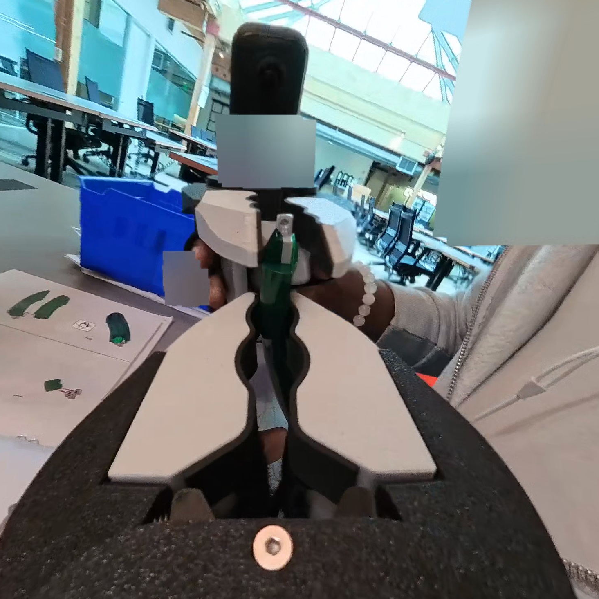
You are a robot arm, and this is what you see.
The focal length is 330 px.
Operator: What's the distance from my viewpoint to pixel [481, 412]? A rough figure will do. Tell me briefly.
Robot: Roughly 24 centimeters.
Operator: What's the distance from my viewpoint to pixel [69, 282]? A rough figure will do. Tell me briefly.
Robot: Roughly 35 centimeters.
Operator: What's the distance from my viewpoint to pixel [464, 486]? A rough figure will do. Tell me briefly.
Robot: Roughly 6 centimeters.
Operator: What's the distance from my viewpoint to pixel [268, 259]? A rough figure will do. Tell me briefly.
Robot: Roughly 12 centimeters.
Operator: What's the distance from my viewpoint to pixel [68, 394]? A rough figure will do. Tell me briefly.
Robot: Roughly 22 centimeters.
